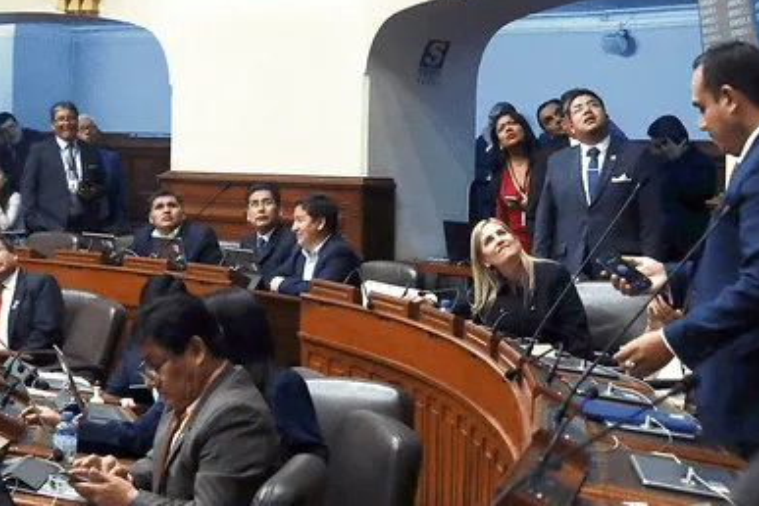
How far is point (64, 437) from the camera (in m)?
3.518
